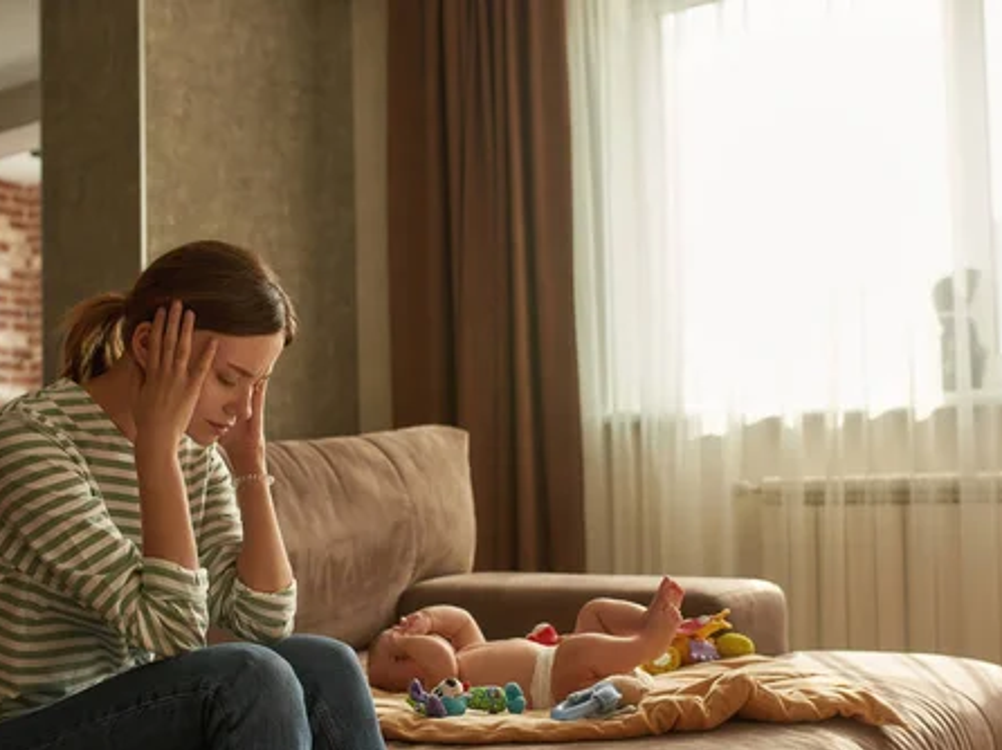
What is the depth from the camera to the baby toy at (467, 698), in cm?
211.5
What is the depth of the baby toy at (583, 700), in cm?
192.8
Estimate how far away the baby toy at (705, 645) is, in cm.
236.5
